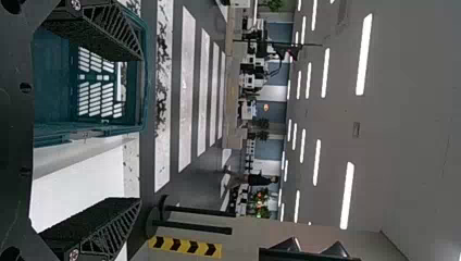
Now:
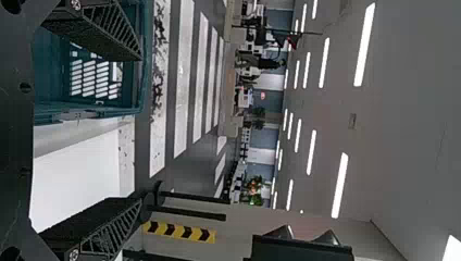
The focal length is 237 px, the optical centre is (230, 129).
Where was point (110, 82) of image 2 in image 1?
[114, 101]
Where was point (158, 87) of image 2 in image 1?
[161, 102]
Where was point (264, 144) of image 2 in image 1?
[269, 155]
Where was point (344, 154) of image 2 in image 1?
[349, 164]
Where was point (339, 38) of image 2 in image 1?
[339, 48]
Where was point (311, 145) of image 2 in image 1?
[316, 155]
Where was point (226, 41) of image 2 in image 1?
[228, 55]
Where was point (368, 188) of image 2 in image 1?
[375, 197]
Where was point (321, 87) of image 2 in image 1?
[323, 97]
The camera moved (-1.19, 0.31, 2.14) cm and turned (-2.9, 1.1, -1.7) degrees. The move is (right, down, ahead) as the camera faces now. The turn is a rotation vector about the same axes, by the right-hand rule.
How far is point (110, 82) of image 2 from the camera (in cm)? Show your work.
Same point in image 1: (114, 101)
Lens distortion: small
With the camera's turn undone = (114, 101) rotated by (2.9, -1.1, 1.7) degrees = (108, 85)
Disparity in y = 85 - 82 = 3 px, too small to triangulate
Estimated depth ≈ 43.4 cm
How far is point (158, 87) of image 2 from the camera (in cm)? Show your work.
Same point in image 1: (161, 102)
Lens distortion: small
With the camera's turn undone = (161, 102) rotated by (2.9, -1.1, 1.7) degrees = (157, 87)
Disparity in x = 157 - 158 = -1 px, too small to triangulate
Estimated depth ≈ 259.0 cm
